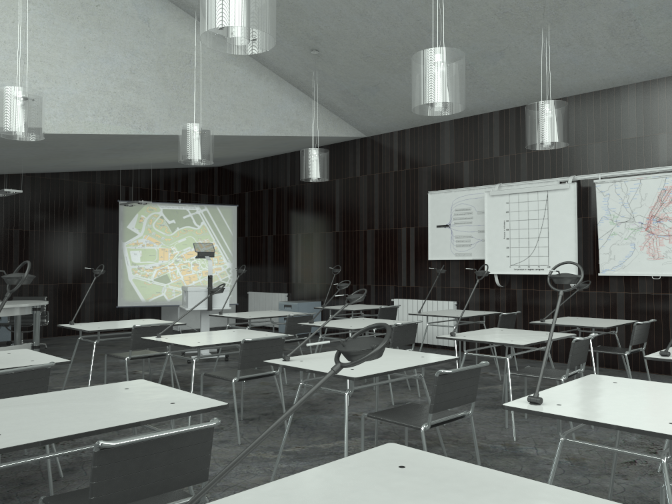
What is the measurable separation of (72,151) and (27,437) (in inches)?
253

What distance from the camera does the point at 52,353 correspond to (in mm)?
8013

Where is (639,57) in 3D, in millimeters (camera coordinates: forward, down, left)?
(6279, -2065, -3219)

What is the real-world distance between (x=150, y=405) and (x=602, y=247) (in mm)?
5928

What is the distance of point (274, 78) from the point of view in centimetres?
811

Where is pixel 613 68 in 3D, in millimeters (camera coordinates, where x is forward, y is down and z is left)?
(6534, -2031, -3070)

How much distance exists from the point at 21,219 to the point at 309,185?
4703 mm

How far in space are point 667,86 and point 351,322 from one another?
172 inches

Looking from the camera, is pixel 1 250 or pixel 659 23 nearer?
pixel 659 23

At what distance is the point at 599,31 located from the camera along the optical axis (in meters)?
6.02

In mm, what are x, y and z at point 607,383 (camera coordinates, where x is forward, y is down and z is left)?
(2654, 588, -1219)

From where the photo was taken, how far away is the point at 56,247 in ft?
32.2

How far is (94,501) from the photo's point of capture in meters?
1.67

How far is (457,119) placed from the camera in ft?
27.3

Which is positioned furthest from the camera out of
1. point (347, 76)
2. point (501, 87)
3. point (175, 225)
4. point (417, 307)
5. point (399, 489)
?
point (175, 225)

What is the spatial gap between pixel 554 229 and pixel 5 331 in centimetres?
781

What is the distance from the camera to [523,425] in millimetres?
4404

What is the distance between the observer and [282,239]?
35.4 ft

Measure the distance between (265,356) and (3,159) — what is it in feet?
17.6

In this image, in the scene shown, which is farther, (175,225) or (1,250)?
(175,225)

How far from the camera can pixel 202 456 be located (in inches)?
75.2

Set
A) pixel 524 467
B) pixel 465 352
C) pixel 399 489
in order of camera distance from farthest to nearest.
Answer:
pixel 465 352 > pixel 524 467 > pixel 399 489

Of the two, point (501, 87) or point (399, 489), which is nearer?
point (399, 489)
